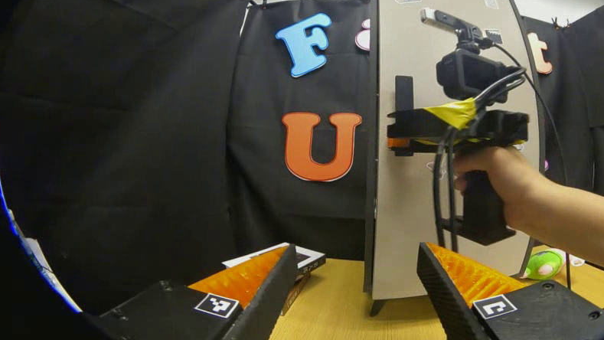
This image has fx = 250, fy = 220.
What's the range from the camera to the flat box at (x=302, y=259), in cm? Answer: 64.8 cm
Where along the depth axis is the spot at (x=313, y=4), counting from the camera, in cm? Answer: 93.0 cm
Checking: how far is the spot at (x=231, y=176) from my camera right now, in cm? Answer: 96.0 cm
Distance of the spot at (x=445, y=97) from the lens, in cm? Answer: 37.2 cm
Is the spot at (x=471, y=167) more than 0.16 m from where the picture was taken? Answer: Yes
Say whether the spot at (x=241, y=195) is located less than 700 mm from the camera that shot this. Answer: No
